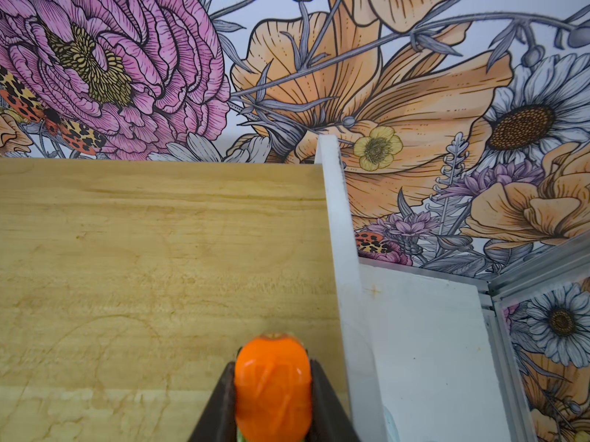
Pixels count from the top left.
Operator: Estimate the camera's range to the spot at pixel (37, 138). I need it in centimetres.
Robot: 41.5 cm
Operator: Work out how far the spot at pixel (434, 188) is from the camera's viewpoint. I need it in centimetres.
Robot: 37.8 cm
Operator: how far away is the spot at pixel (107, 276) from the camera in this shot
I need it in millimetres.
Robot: 130 mm
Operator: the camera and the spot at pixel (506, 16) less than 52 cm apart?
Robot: yes
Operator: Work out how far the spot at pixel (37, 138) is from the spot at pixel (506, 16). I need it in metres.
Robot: 0.664 m
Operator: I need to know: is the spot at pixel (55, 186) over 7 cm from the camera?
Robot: yes
